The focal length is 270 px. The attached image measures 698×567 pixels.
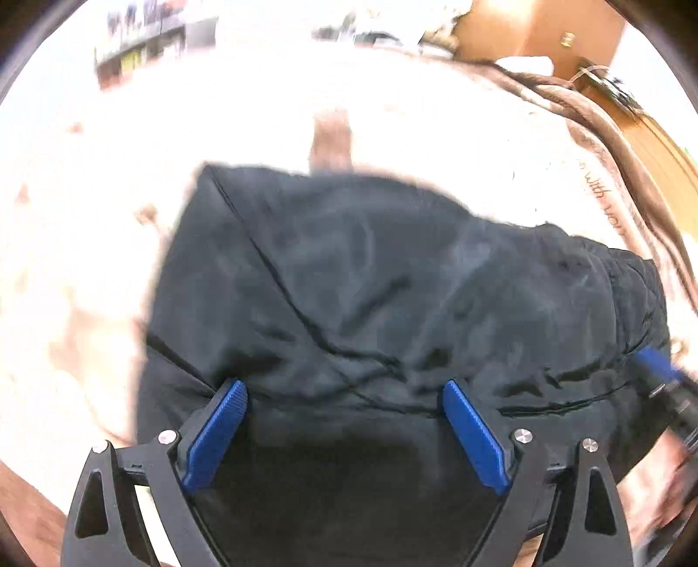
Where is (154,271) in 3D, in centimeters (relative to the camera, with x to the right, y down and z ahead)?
(-19.4, -3.4, 22.1)

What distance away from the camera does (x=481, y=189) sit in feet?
1.068

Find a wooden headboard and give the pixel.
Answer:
(567, 31)

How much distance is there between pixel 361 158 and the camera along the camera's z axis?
1.019 ft

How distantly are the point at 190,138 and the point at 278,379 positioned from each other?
40.3 centimetres

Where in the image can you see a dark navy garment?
(371,284)

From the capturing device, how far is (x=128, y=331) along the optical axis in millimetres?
194

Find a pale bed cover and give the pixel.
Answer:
[109,209]

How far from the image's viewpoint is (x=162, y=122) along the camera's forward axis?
32.6 cm

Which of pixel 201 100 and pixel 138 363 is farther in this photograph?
pixel 201 100

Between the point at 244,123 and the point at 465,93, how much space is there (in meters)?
0.591

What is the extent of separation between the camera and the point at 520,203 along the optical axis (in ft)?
1.081

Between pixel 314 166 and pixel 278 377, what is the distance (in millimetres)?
270

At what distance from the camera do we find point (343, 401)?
0.121m

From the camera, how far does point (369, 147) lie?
32.1 centimetres

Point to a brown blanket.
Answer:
(611, 130)

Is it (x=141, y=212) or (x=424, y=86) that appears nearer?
(x=141, y=212)

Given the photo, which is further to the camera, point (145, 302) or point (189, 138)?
point (189, 138)

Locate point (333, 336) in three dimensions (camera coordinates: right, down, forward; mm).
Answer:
(-6, 14, 123)

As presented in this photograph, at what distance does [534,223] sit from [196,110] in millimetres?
611

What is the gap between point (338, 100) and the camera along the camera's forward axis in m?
0.383
